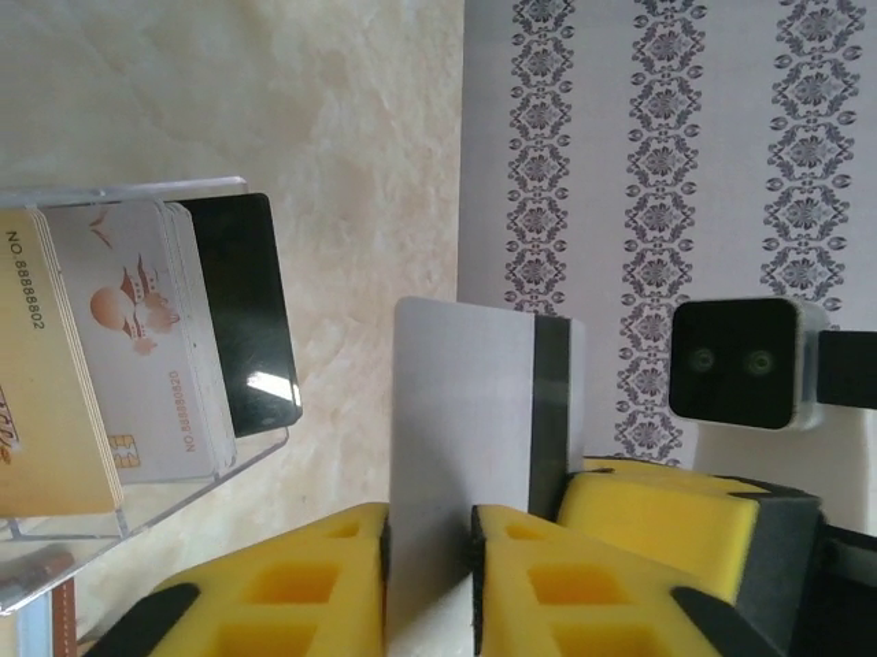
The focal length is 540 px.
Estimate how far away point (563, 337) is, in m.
0.12
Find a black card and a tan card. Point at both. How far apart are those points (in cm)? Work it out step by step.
Black card: pixel (248, 315), depth ~ 18.7 cm
Tan card: pixel (48, 385), depth ~ 14.1 cm
Offset in the image plane ~ 4.3 cm
Depth offset = 18.7 - 14.1 = 4.6 cm
Straight-line distance = sqrt(offset in the image plane**2 + depth offset**2) = sqrt(4.3**2 + 4.6**2) = 6.3 cm
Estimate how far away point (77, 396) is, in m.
0.14
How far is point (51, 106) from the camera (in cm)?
18.4
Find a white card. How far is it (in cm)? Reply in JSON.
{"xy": [139, 344], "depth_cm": 15.7}
